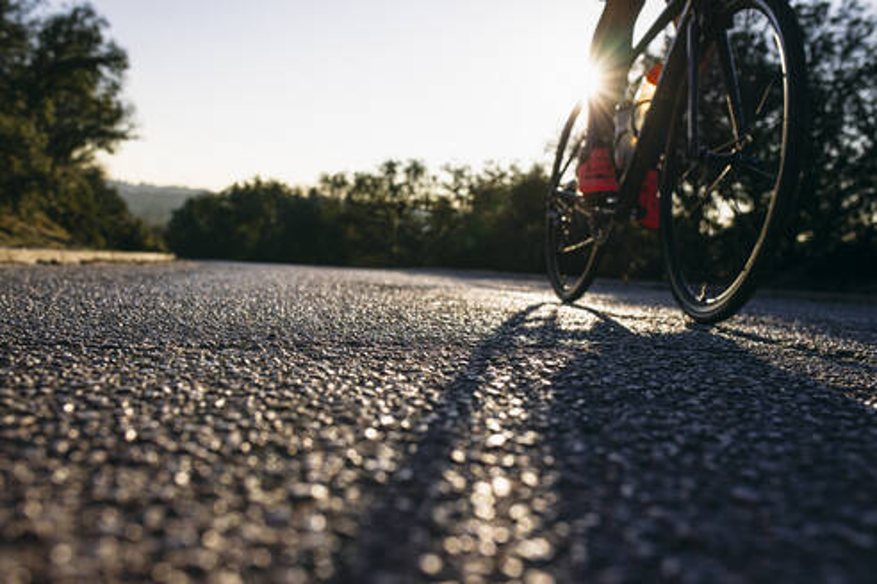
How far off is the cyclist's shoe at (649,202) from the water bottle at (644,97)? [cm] Close to 26.9 cm.
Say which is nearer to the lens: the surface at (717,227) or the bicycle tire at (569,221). The surface at (717,227) is closer to the camera.
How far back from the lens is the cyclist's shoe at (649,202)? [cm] Around 186.7 cm.
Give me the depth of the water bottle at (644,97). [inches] Estimated at 70.1 in.
